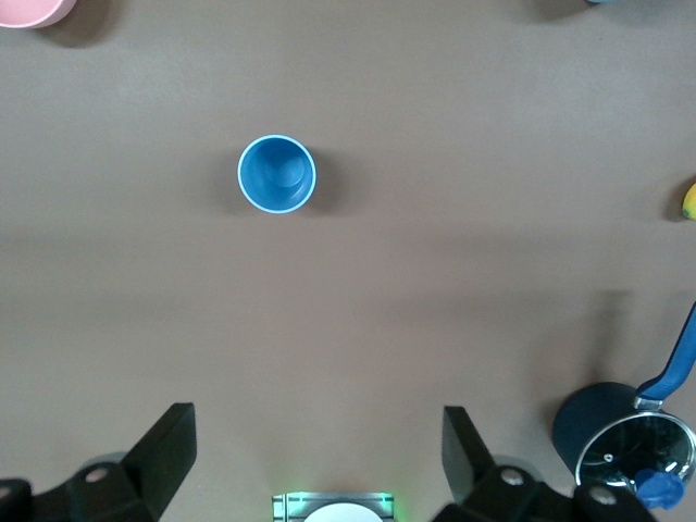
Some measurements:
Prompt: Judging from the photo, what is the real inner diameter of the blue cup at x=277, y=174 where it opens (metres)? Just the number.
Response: 0.072

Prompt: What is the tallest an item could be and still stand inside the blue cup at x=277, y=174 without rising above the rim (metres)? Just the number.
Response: 0.104

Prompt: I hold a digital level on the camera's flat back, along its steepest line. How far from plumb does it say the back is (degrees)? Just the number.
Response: 73

